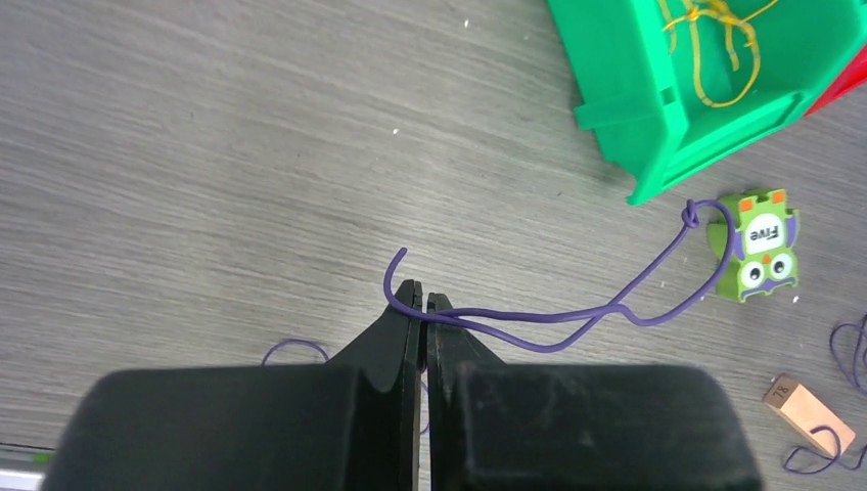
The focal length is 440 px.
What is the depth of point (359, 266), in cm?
25.5
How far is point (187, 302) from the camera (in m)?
0.24
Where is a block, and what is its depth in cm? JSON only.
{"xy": [789, 399], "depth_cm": 31.5}
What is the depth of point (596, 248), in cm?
28.4
